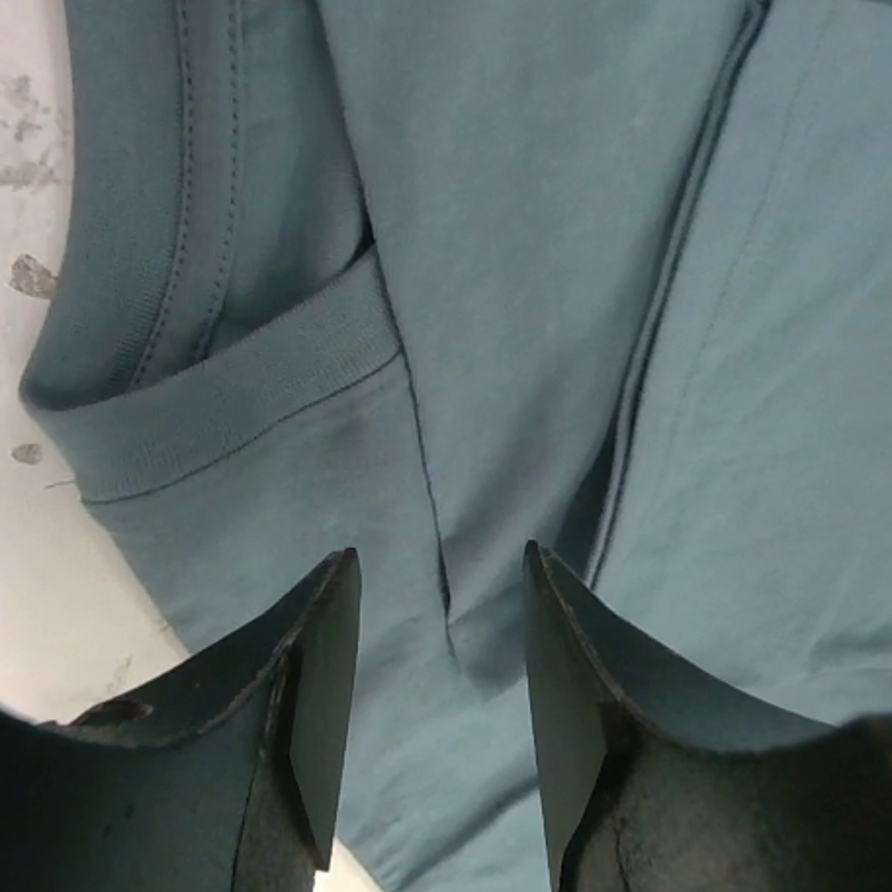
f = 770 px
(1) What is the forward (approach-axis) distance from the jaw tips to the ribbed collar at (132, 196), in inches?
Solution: ~1.8 in.
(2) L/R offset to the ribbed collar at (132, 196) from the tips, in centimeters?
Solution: 5.5 cm to the left.
